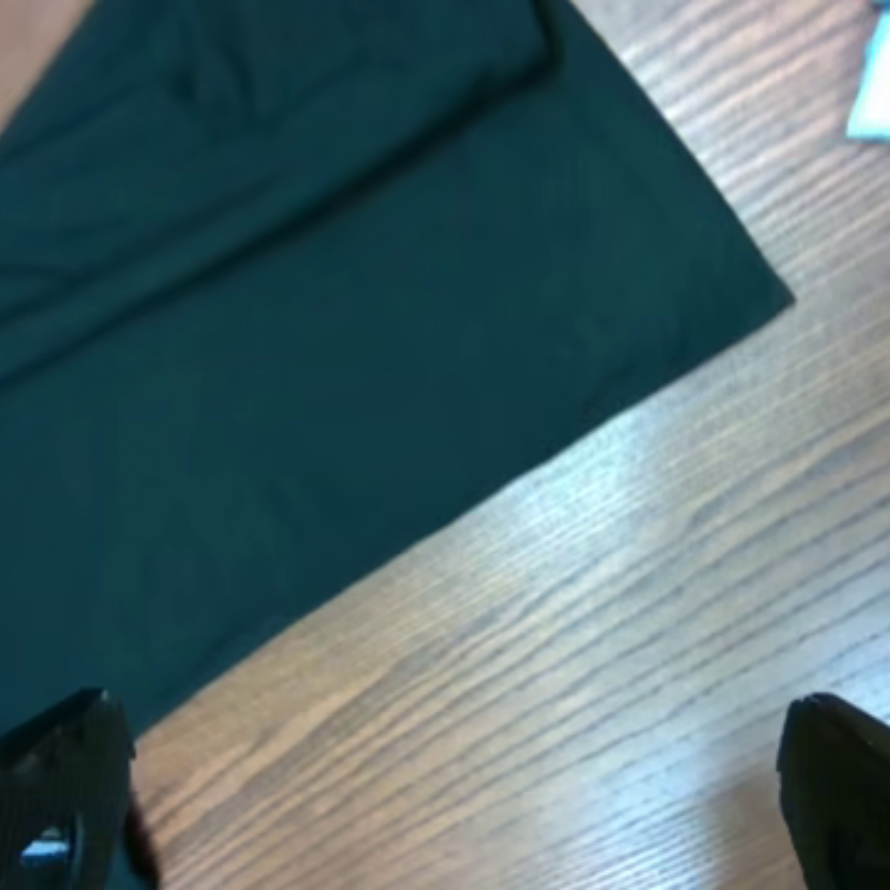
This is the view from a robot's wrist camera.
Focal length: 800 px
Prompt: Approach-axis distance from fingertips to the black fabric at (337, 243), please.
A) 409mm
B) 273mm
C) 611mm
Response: B) 273mm

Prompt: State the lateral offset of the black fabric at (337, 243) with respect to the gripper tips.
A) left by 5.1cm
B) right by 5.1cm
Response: A) left by 5.1cm

